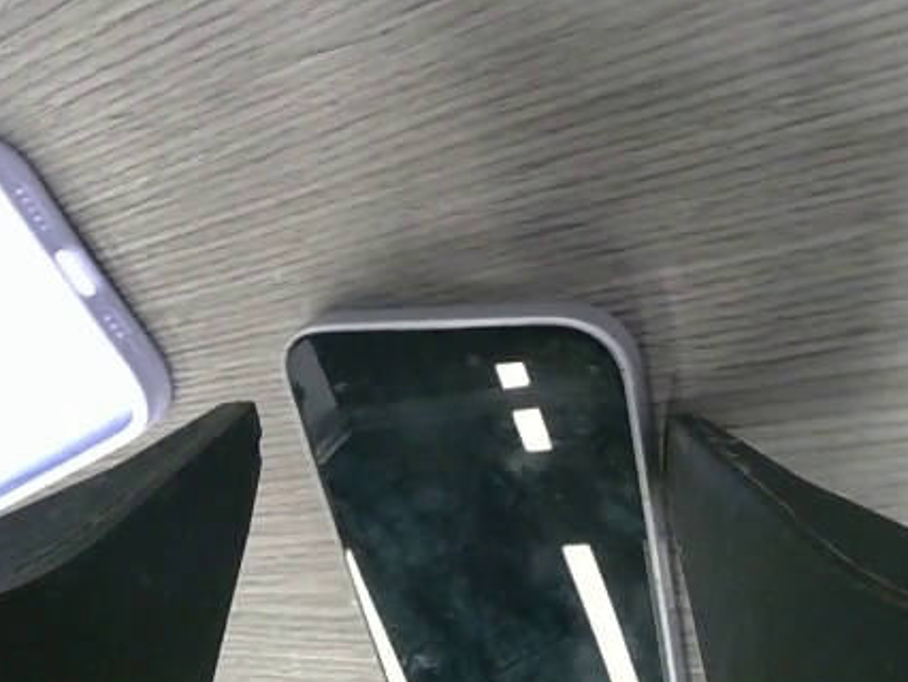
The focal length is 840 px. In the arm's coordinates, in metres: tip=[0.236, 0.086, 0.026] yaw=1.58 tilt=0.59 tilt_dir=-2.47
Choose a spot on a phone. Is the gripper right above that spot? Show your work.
Phone: at (478, 440)
Spot straight below the gripper: (472, 418)
Gap right in the picture ≈ 0.001 m
Gap up in the picture ≈ -0.004 m
Picture right, in the arm's axes = (cos(yaw), sin(yaw)) = (cos(1.58), sin(1.58)) = (-0.009, 1.000)
Picture up, in the arm's axes = (-sin(yaw), cos(yaw)) = (-1.000, -0.009)
Move = gap right × picture right + gap up × picture up = 0.001 × (-0.009, 1.000) + (-0.004) × (-1.000, -0.009) = (0.004, 0.001) m
Goal = tip + move = (0.236, 0.086) + (0.004, 0.001) = (0.240, 0.087) m
Distance to move = √(0.004² + 0.001²) = 0.004 m
Lined up (within 0.02 m)? 0.004 < 0.02, so yes
